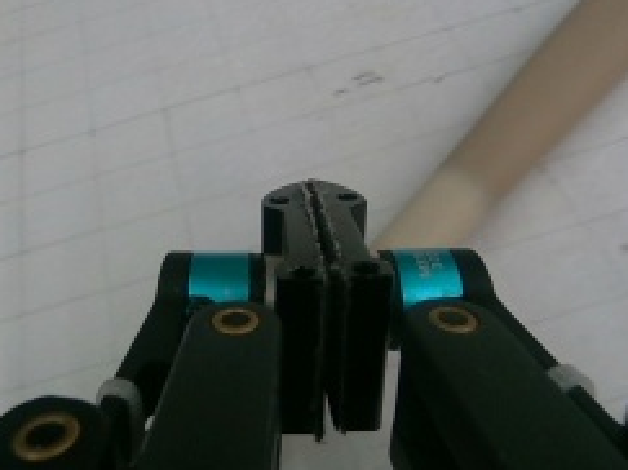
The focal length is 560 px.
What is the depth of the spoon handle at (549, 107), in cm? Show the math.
Real span ≈ 2.1 cm
Edges: (515, 75), (573, 130)
Span in pixels = sqrt((573 - 515)^2 + (130 - 75)^2) = 80 px
Depth = focal length * real span / span in pixels = 560 * 2.1 / 80 = 14.7 cm
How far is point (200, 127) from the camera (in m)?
0.17
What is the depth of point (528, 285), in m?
0.13
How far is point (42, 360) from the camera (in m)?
0.14
